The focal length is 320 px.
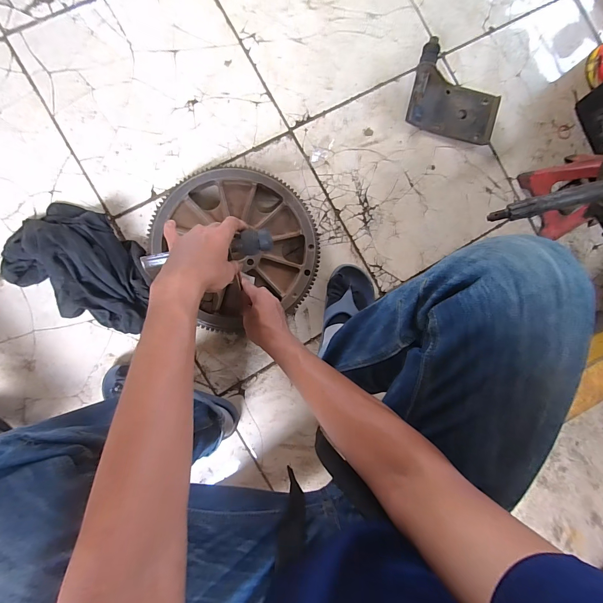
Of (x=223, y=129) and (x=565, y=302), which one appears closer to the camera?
(x=565, y=302)

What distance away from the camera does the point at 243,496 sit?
34.3cm

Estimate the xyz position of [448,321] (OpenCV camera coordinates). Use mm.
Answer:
(128, 17, 278)

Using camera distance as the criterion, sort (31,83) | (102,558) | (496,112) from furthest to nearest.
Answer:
(496,112) → (31,83) → (102,558)

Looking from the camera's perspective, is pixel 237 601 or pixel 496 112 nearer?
pixel 237 601

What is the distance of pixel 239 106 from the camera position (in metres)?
0.655

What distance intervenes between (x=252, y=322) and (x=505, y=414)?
33.2 centimetres

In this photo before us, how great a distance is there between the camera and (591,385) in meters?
0.554

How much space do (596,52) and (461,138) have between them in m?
0.393

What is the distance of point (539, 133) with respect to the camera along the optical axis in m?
0.743

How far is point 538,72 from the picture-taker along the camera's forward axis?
0.741m

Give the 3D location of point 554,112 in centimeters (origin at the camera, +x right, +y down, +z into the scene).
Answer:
(59.8, -44.5, 74.9)

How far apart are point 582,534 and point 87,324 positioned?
1.147 m

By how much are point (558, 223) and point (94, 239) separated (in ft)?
3.065

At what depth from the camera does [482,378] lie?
10.38 inches

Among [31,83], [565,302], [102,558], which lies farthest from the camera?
[31,83]

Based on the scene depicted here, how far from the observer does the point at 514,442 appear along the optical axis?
0.266m

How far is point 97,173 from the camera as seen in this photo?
0.616m

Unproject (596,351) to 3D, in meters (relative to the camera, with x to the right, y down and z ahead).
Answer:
(0.559, 0.095, 0.601)

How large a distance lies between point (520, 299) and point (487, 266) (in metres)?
0.036

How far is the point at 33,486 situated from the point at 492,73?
40.51 inches

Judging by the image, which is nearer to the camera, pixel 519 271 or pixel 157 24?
pixel 519 271

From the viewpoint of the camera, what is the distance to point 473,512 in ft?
0.747
